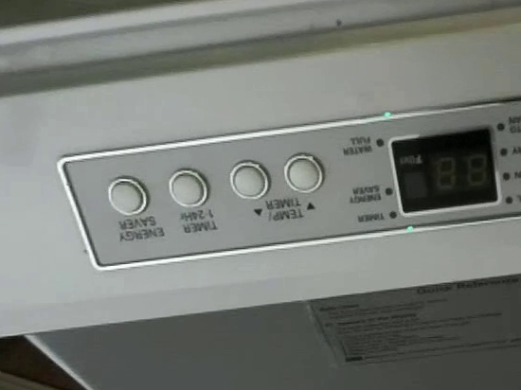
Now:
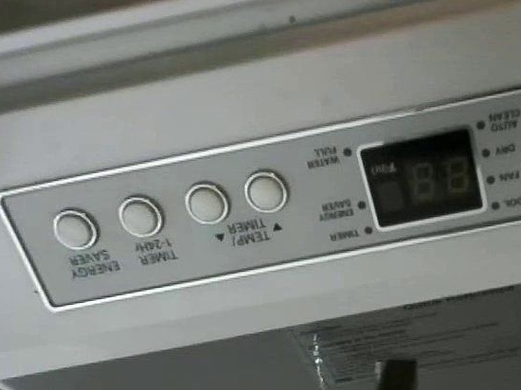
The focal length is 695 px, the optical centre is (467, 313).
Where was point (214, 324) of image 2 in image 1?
[244, 292]
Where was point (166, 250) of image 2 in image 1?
[208, 220]
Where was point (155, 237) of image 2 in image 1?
[200, 208]
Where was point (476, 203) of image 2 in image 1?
[492, 196]
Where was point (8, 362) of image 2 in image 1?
[49, 315]
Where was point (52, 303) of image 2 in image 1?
[99, 262]
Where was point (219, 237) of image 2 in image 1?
[257, 211]
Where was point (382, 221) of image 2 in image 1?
[405, 207]
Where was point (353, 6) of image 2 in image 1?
[394, 13]
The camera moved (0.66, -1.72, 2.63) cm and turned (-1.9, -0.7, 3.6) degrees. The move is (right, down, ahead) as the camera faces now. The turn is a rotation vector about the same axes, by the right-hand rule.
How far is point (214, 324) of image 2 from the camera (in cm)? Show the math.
Same point in image 1: (244, 292)
Lens distortion: small
Corrected for the turn = (244, 292) rotated by (1.9, 0.7, -3.6) degrees = (251, 283)
Shift in y = 283 − 324 = -41 px
Pixels from centre = 283 − 313 = -30 px
Depth = (focal length × move down − pixels from centre × move ahead) / shift = (695 × (-1.72) − (-30) × 2.63) / (-41) = (-1195.4 − (-78.9)) / (-41) = -1116.5 / (-41) = 27.2 cm
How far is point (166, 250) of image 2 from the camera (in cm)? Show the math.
Same point in image 1: (208, 220)
Lens distortion: small
Corrected for the turn = (208, 220) rotated by (1.9, 0.7, -3.6) degrees = (210, 213)
Shift in x = 210 − 166 = 44 px
Pixels from centre = 210 − 467 = -257 px
Depth = (focal length × move right − pixels from centre × move ahead) / shift = (695 × 0.66 − (-257) × 2.63) / 44 = (458.7 − (-675.91)) / 44 = 1134.61 / 44 = 25.8 cm
